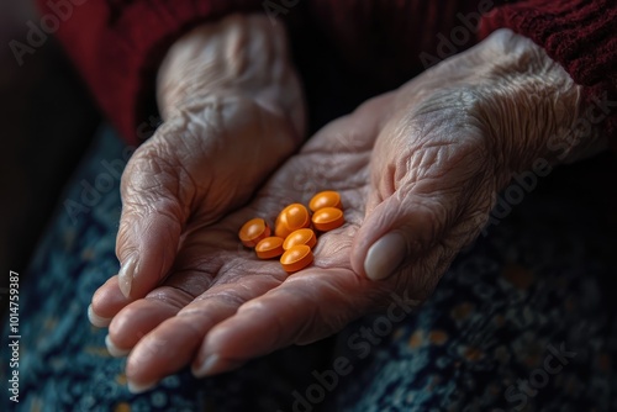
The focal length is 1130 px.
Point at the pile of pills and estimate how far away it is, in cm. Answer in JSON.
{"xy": [294, 231], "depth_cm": 43.1}
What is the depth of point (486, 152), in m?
0.41
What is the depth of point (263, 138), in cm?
47.1
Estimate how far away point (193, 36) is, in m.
0.52
